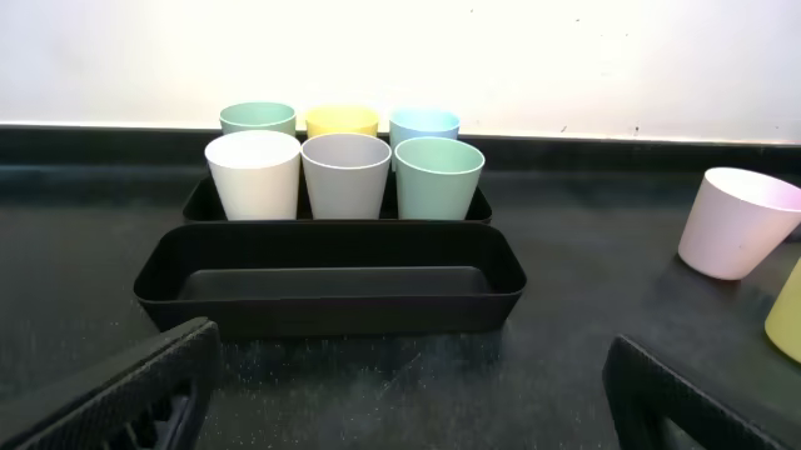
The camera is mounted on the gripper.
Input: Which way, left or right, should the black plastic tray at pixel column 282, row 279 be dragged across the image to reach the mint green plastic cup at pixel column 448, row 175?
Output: Right.
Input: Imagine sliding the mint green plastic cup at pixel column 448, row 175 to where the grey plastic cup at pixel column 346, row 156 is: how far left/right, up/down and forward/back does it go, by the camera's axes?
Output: Left: 0.088 meters, up: 0.026 meters and forward: 0.063 meters.
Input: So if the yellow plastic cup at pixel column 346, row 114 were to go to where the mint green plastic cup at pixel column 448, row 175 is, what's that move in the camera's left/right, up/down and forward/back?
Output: Right: 0.093 meters, down: 0.078 meters and back: 0.108 meters.
